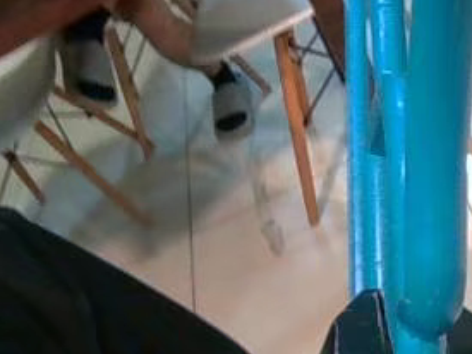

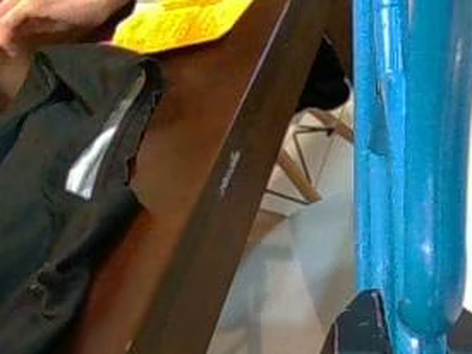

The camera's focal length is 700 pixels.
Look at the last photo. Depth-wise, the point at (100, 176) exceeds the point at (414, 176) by 40.6cm.
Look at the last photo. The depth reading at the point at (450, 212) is 6.7cm.
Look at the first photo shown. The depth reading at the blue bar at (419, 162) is 6.7cm.
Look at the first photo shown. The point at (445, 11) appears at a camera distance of 6.3cm.
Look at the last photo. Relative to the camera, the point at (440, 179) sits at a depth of 6.6cm.
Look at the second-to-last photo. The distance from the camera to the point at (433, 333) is 7.2cm.
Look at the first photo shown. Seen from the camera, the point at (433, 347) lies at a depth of 7.3cm.
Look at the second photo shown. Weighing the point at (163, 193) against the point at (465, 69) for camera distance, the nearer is the point at (465, 69).
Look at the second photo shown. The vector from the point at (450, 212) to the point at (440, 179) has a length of 0.4cm.
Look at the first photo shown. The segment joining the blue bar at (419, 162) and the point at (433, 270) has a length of 1.1cm.
